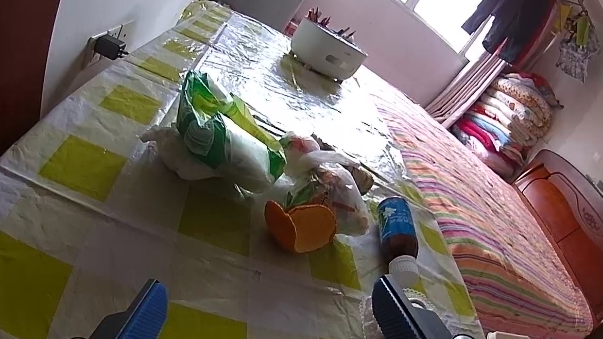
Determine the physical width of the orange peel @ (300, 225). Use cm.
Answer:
3.9
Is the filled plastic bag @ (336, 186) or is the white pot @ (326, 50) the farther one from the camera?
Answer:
white pot
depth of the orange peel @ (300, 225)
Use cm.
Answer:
25.4
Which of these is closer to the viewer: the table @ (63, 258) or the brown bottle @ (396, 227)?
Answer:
table
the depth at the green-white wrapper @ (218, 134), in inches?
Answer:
8.3
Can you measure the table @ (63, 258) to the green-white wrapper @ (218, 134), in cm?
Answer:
12.9
